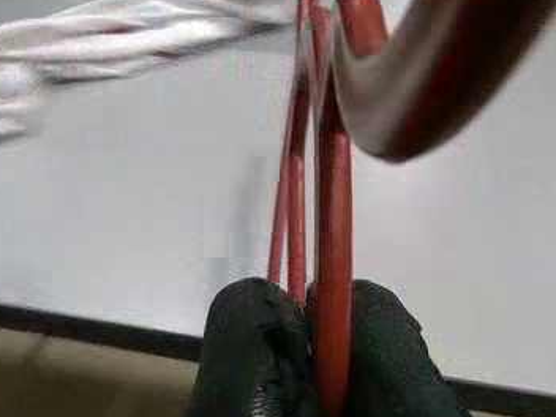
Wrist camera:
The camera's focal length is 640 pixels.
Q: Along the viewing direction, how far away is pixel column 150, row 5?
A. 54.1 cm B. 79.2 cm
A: A
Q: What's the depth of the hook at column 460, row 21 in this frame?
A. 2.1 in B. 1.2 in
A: A
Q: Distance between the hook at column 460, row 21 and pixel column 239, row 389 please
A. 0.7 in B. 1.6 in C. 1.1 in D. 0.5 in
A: B
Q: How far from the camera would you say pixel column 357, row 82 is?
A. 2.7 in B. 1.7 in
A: A
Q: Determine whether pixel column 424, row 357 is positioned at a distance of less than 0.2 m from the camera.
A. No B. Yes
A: B
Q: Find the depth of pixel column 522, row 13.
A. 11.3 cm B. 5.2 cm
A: B
